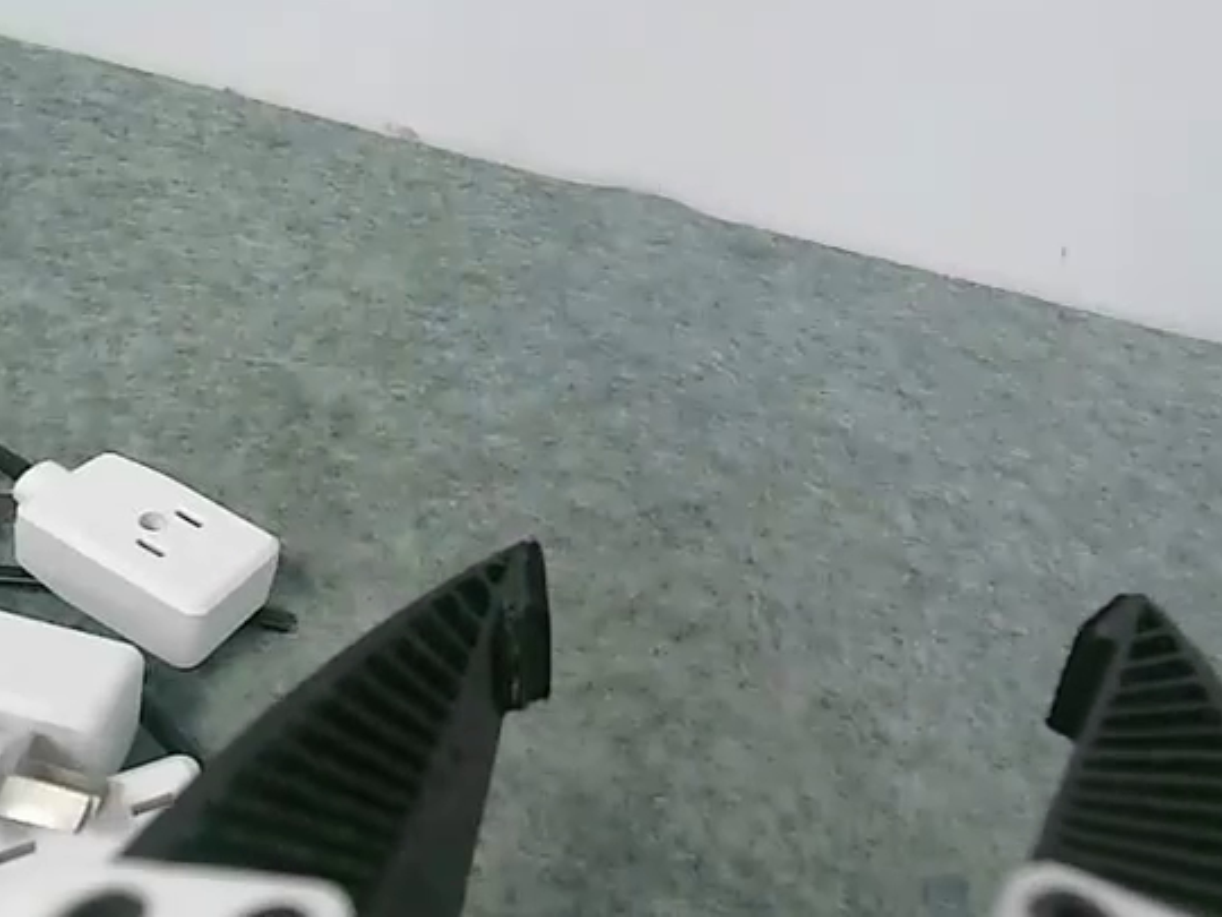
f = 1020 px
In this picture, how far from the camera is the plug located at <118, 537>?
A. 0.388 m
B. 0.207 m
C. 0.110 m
B
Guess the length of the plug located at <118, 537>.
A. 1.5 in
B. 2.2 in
B
